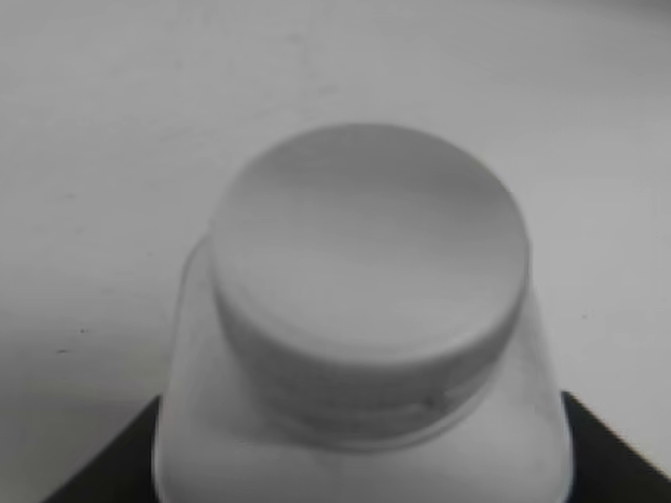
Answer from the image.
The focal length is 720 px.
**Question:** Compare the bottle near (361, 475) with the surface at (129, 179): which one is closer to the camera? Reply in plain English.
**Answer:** Between the bottle near (361, 475) and the surface at (129, 179), the one more in the foreground is the bottle near (361, 475).

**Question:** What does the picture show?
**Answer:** A blurry, grey close-up shows a pale object with a round, cap-like top in front of a light surface.

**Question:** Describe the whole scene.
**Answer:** A pale object with a smooth, round, cap-like top fills the middle and bottom of the view. Dark shapes flank it at the lower left and right edges. Behind it is a plain, light grey surface with a few small dark specks.

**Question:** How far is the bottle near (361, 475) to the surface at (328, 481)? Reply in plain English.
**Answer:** distance from the bottle near (361, 475) to the surface at (328, 481) is roughly 0.4 cm

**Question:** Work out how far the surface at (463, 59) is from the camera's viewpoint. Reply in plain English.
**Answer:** Relative to the camera, the surface at (463, 59) sits at a depth of 26.9 cm.

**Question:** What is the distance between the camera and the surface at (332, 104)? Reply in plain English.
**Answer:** Looking through the camera, the surface at (332, 104) is about 25.2 cm away.

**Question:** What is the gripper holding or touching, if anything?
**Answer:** a pale object with a round top

